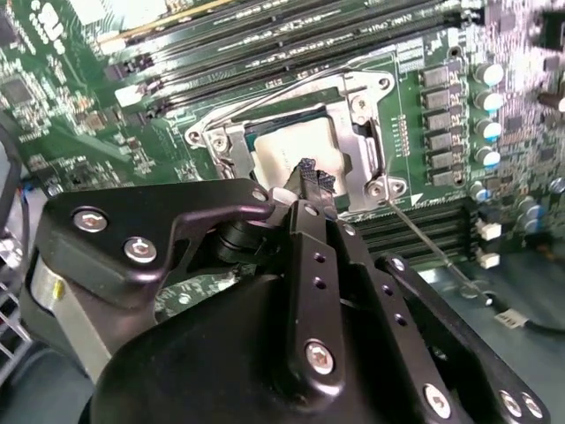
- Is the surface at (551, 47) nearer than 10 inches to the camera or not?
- Yes.
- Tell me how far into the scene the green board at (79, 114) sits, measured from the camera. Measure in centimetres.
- 17.0 centimetres.
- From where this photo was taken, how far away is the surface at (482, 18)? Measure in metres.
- 0.130 metres.
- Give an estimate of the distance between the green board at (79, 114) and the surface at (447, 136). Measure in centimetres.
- 17.8 centimetres.
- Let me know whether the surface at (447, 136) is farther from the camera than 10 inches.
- No.
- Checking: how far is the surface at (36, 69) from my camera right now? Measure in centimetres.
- 16.0 centimetres.
